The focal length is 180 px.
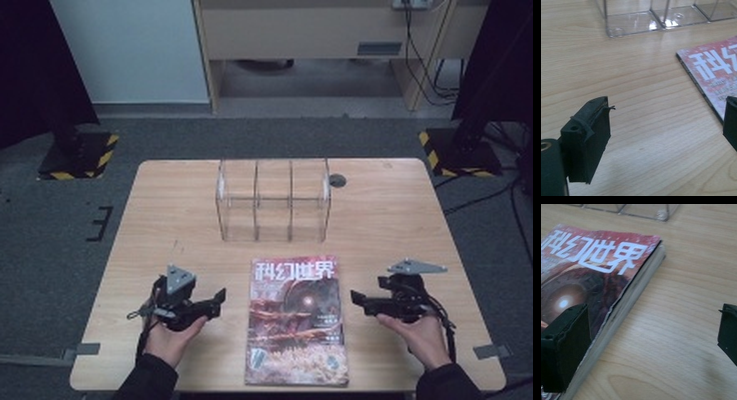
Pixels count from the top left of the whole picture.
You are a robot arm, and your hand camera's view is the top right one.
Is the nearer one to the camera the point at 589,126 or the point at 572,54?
the point at 589,126

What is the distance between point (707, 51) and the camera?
22.3 cm

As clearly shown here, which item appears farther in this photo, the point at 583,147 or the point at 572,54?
the point at 572,54

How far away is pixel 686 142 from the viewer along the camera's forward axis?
16.4 cm

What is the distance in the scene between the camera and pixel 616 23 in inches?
9.96

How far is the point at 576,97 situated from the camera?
0.18 metres

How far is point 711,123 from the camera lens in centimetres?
17.6

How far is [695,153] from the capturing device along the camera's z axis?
0.16 metres

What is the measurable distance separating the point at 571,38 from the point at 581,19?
0.134ft

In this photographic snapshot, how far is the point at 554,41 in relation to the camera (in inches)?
8.80

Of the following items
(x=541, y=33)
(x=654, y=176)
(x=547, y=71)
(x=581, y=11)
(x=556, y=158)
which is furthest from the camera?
(x=581, y=11)

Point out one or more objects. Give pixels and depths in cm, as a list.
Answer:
- organizer (671, 16): 27.4 cm

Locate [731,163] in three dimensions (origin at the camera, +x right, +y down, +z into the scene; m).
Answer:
(0.084, 0.059, 0.156)

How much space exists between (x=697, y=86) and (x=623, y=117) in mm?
89

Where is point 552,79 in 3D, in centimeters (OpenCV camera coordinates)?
(-9.1, -1.9, 19.1)

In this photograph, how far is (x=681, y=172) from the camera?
0.15 meters

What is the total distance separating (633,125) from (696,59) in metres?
0.11
